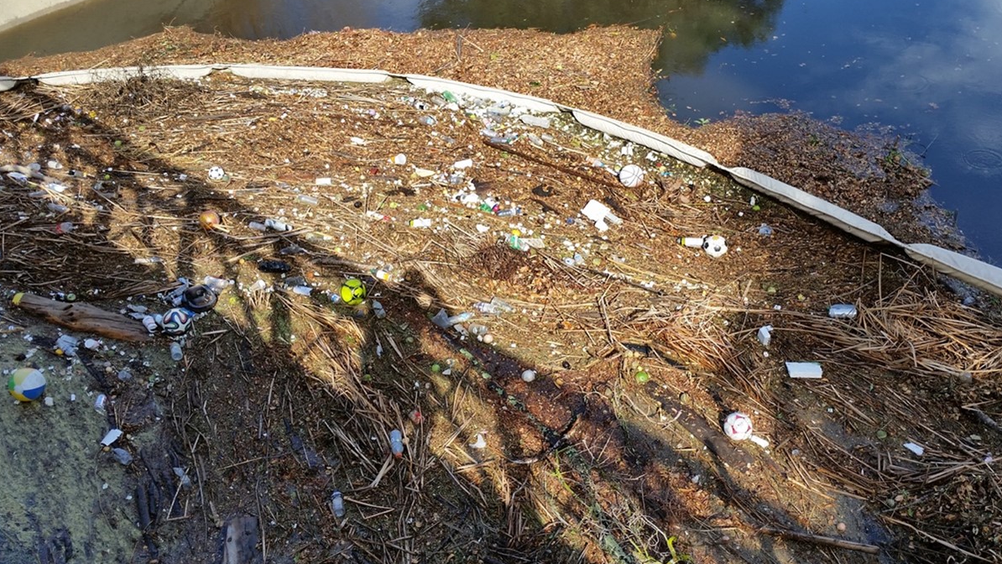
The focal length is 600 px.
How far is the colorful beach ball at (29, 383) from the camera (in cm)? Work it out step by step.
Edges: (7, 384), (46, 384)
Physical size ≈ 20.0 cm
Size in the image = 46 − 7 = 39 px
Depth = focal length × physical size ÷ size in the image = 600 × 20.0 ÷ 39 = 307.7 cm
